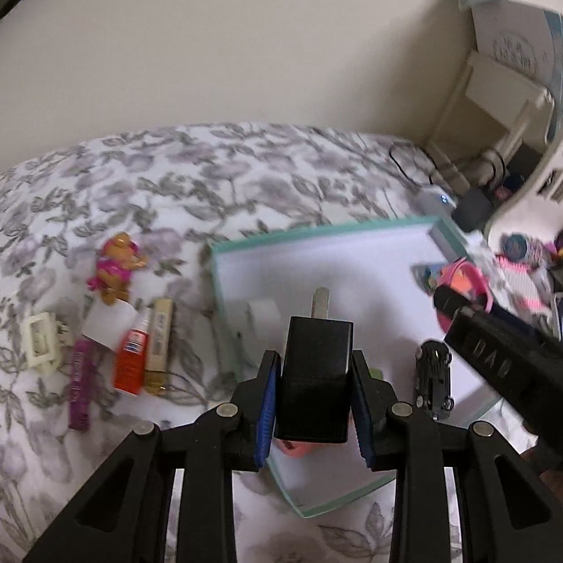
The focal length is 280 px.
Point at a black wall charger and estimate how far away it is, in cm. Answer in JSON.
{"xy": [315, 379], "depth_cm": 10.2}
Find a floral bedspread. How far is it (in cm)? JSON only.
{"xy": [88, 196], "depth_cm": 27.1}
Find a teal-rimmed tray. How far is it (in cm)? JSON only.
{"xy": [222, 267], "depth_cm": 25.7}
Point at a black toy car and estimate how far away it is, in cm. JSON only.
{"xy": [435, 379], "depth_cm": 21.2}
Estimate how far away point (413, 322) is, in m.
0.27
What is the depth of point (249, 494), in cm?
16.0
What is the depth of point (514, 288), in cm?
36.6
